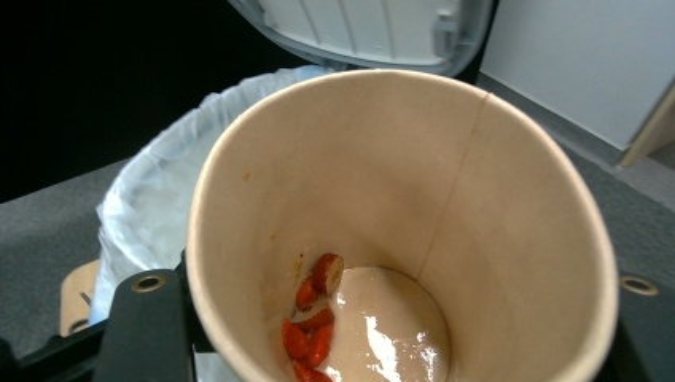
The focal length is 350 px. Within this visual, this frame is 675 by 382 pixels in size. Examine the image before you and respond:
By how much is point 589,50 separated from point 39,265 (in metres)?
2.16

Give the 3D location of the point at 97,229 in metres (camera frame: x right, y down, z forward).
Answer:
(-0.936, 0.154, 1.348)

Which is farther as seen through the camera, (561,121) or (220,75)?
(561,121)

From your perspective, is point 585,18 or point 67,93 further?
point 585,18

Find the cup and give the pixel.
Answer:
(398,198)

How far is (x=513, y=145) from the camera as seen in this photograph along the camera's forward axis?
85mm

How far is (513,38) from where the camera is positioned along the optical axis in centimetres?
148.6

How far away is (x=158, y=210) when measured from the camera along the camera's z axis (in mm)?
251

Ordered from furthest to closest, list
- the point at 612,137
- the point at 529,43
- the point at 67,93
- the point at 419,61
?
1. the point at 529,43
2. the point at 612,137
3. the point at 67,93
4. the point at 419,61

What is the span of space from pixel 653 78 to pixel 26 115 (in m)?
1.99

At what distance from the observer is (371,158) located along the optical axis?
0.12 meters

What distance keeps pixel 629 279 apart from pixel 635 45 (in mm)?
1490

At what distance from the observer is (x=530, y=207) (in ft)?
0.27

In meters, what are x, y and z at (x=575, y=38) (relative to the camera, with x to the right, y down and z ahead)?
(0.885, -0.563, 1.270)

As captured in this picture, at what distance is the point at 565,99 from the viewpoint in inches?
55.40

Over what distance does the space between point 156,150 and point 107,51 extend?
1015mm

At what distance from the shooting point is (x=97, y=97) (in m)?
1.09

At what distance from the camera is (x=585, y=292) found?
63 mm
